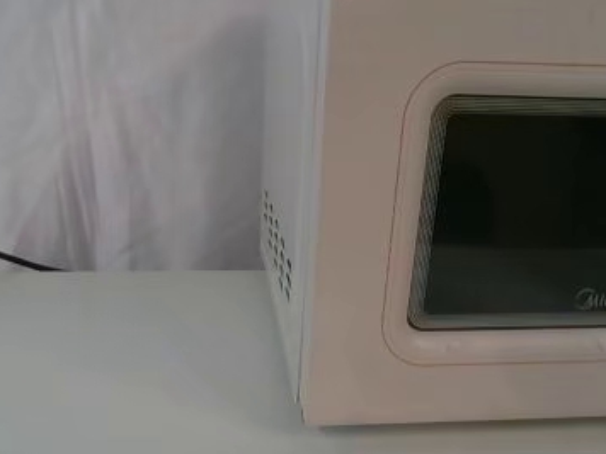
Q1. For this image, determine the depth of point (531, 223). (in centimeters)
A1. I'd estimate 36.5cm.

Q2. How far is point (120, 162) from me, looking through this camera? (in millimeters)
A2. Roughly 663mm.

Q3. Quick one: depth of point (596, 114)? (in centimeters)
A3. I'd estimate 34.5cm.

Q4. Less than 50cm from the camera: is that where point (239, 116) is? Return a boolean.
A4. False

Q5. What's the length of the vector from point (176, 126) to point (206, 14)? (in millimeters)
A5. Looks like 108mm.

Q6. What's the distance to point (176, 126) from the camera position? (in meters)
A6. Point (176, 126) sits about 0.660m away.

